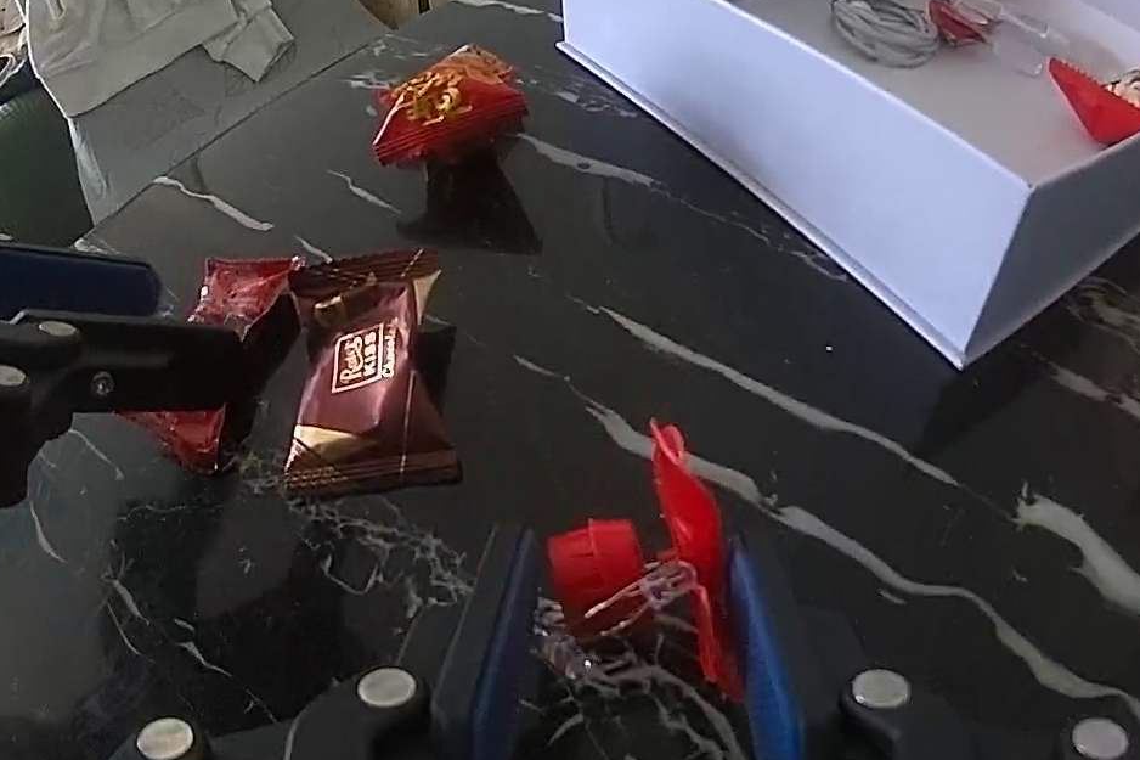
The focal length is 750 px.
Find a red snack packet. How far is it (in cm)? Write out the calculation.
Location: (460, 102)
Edge pixels: (373, 146), (513, 76)
Size in the image = sqrt((513 - 373)^2 + (146 - 76)^2) = 157 px
Actual size ≈ 5.1 cm
Distance = focal length * actual size / size in the image = 750 * 5.1 / 157 = 24.4 cm
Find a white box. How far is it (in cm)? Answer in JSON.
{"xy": [959, 185], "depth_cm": 16.3}
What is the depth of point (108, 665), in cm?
13.3
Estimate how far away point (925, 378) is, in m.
0.19
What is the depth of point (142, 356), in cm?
12.2
